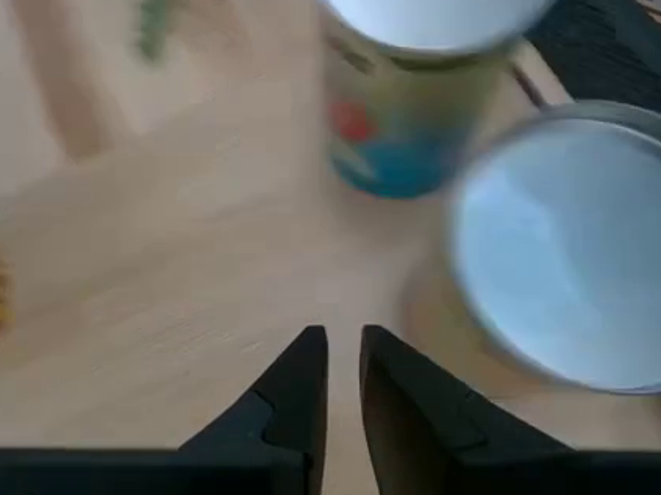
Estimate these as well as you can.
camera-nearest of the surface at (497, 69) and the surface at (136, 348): The surface at (497, 69)
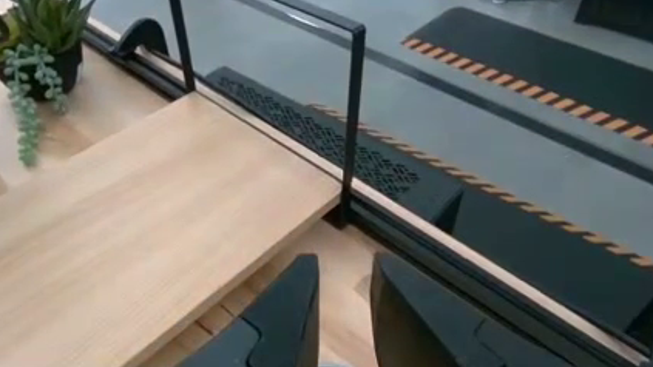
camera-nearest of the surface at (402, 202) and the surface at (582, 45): The surface at (402, 202)
